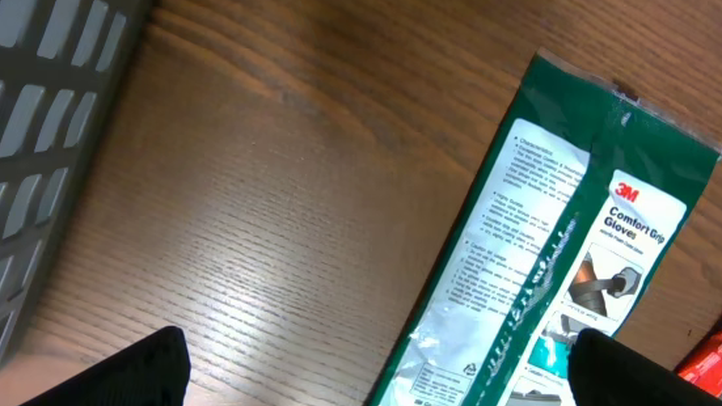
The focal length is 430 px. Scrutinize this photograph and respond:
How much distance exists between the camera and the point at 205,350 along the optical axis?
25.9 centimetres

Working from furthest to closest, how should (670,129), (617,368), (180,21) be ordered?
(670,129)
(180,21)
(617,368)

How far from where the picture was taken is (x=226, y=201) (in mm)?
247

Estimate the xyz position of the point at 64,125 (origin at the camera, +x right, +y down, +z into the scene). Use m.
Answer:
(-0.122, -0.032, 0.178)

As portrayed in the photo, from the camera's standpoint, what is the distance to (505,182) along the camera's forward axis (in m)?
0.248

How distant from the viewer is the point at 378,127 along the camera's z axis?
0.248 metres

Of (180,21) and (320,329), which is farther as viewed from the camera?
(320,329)

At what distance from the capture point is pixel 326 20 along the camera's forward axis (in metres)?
0.238

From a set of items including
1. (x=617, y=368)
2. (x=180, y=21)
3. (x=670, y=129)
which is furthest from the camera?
(x=670, y=129)

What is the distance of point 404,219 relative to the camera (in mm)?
257

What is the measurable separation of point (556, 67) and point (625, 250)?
12.0cm

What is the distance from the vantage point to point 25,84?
14.0 centimetres

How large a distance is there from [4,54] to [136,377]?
0.107 metres

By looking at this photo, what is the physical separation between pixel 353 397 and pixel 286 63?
20.8 cm

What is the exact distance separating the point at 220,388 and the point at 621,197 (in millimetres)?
271

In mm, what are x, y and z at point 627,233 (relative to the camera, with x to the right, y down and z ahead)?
(163, 19, 253)

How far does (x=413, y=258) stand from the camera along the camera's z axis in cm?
26.1

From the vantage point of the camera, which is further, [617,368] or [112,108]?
[112,108]

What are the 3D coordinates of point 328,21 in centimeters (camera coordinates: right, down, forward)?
(-1.8, -10.2, 23.8)

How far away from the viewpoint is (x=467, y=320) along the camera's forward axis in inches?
10.12

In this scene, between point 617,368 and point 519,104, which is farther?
point 519,104

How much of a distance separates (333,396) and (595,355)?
0.727 feet

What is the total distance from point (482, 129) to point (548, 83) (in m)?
0.048
